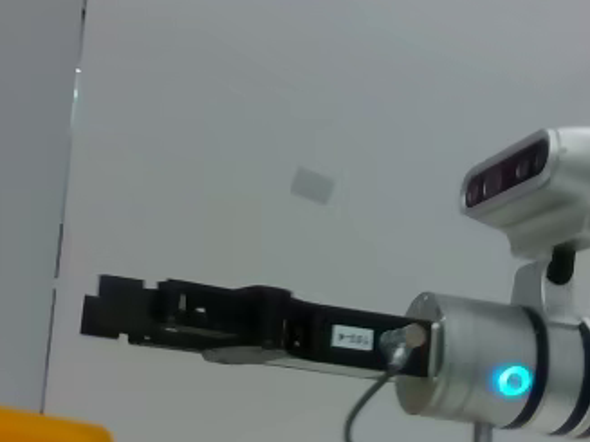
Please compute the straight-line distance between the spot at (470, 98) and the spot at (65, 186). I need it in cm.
31.5 cm.
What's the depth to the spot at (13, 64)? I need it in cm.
77.2 cm.
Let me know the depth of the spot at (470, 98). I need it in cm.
80.4 cm.
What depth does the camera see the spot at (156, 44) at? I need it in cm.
85.2 cm.
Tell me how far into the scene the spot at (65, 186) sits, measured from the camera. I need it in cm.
86.5 cm.
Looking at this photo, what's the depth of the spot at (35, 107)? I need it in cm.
80.7 cm.
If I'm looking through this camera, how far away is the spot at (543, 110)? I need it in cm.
79.4 cm.
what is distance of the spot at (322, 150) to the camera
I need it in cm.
82.4 cm.
